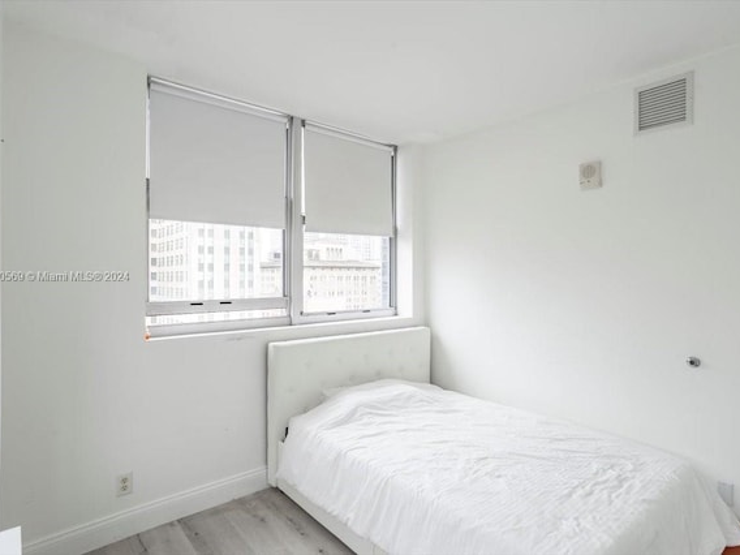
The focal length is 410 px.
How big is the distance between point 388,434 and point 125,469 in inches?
54.9

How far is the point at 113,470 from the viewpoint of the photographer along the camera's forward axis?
7.07 ft

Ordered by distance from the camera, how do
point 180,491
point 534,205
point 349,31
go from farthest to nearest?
point 534,205
point 180,491
point 349,31

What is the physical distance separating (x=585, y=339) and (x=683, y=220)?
2.89ft

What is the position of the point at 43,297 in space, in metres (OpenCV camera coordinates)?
(-1.53, 0.09, 1.97)

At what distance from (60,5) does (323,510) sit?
2651 mm

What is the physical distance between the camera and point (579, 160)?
8.60ft

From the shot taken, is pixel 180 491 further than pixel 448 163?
No

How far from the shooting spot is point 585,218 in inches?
102

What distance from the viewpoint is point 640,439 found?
93.0 inches

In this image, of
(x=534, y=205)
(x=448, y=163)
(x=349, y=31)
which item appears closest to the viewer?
(x=349, y=31)

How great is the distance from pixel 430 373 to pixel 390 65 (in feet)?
8.15

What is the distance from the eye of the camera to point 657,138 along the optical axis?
2.28 m

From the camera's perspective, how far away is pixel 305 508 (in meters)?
2.37

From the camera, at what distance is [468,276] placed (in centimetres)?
332

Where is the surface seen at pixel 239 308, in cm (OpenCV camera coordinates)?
(-87, 20, 276)

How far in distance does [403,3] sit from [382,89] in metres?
0.81

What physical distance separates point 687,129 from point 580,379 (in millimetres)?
1574

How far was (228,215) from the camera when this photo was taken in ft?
8.85

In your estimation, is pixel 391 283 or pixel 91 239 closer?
pixel 91 239

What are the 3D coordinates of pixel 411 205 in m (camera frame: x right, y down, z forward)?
(0.37, -0.64, 3.63)

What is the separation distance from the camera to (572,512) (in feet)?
5.14
